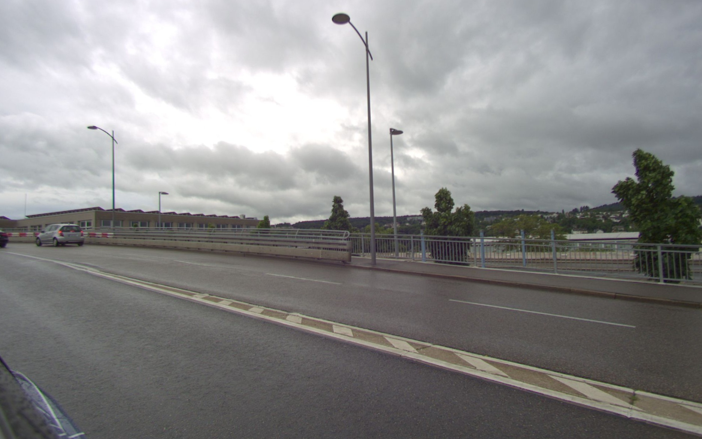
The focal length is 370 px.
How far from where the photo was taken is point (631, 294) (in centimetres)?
854

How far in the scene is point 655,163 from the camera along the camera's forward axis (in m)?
10.9

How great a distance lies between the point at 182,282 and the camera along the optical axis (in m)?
9.86

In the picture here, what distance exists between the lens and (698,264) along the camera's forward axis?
9409mm

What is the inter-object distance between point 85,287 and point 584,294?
468 inches

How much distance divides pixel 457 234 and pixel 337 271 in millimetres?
4781

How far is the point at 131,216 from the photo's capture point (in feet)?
214

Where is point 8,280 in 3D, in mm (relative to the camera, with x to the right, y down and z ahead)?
(-9381, 1624, 10019)

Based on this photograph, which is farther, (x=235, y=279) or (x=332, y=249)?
(x=332, y=249)

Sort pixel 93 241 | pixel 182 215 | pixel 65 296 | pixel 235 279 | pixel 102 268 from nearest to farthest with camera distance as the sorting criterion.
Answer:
pixel 65 296
pixel 235 279
pixel 102 268
pixel 93 241
pixel 182 215

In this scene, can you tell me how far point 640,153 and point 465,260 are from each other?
6.15 m

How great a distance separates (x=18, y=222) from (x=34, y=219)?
7.81ft

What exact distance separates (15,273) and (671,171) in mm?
19870

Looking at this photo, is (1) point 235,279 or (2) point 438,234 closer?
(1) point 235,279

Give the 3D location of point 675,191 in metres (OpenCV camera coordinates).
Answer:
(8.99, -0.74, 10.55)

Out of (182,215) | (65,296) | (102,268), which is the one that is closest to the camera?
(65,296)

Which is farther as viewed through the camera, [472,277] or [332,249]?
[332,249]

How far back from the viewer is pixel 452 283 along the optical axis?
408 inches

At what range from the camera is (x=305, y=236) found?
50.8 feet

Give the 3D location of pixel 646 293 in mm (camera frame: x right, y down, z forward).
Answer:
(6634, 1603, 8554)

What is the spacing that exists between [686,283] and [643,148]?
387 cm

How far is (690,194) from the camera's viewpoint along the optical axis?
1076 centimetres

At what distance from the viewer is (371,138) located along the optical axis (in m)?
13.9
